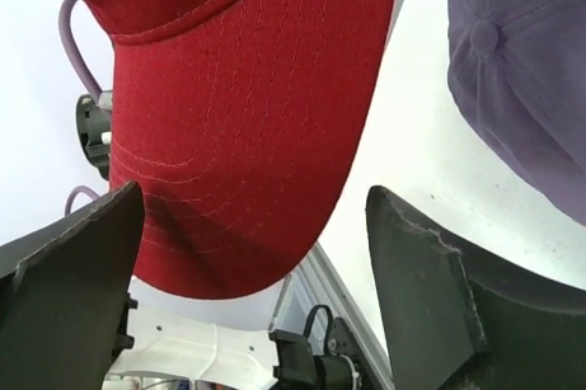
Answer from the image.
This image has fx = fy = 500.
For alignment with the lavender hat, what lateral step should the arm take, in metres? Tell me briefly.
My estimate is 0.113 meters right.
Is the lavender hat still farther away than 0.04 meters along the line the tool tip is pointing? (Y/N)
Y
